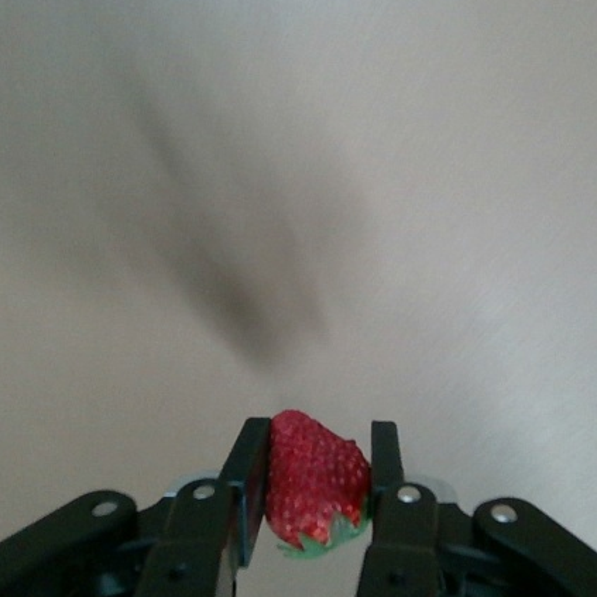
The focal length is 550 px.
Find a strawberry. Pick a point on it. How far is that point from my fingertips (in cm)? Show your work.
Where the fingertips would meet: pixel (320, 473), depth ≈ 16.4 cm
Strawberry: pixel (319, 476), depth ≈ 13.2 cm
Forward = object depth − fingertip depth = 13.2 − 16.4 = -3.2 cm
Right of the fingertips ≈ 0.2 cm
Down from the fingertips ≈ -1.2 cm
Total distance = √(forward² + right² + down²) = √((-3.2)² + 0.2² + (-1.2)²) = 3.4 cm
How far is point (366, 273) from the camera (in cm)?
20.8
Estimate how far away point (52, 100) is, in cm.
19.2
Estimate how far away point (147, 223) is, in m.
0.20
